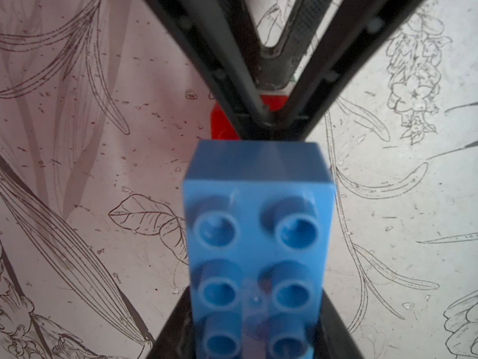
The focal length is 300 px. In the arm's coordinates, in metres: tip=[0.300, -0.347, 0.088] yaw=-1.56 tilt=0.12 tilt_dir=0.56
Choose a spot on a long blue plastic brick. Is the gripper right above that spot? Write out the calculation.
Long blue plastic brick: at (259, 189)
Spot straight below the gripper: (257, 304)
Offset right in the picture ≈ 0.002 m
Offset up in the picture ≈ 0.051 m
Picture right, in the arm's axes = (cos(yaw), sin(yaw)) = (cos(-1.56), sin(-1.56)) = (0.011, -1.000)
Picture up, in the arm's axes = (-sin(yaw), cos(yaw)) = (1.000, 0.011)
Move = offset right · picture right + offset up · picture up = 0.002 · (0.011, -1.000) + 0.051 · (1.000, 0.011) = (0.051, -0.001) m
New position = tip + move = (0.300, -0.347) + (0.051, -0.001) = (0.351, -0.348) m
Distance to move = √(0.051² + (-0.001)²) = 0.051 m
Lined up (within 0.02 m)? 0.051 ≥ 0.02, so no
